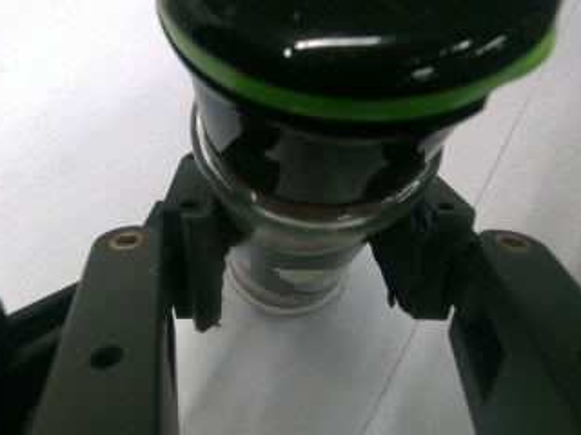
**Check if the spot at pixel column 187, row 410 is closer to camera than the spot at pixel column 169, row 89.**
Yes.

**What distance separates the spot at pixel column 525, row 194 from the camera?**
Maybe 156 mm.

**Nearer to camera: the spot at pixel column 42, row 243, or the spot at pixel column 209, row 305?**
The spot at pixel column 209, row 305, I think.

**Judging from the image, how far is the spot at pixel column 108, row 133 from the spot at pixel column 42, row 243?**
About 49 mm apart.

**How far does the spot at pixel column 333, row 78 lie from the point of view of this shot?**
32 mm, roughly.

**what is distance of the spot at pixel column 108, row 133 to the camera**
It's about 153 mm away.

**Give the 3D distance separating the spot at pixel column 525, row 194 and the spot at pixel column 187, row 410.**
Just about 144 mm.

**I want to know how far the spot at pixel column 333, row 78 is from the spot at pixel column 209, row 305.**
Just about 54 mm.

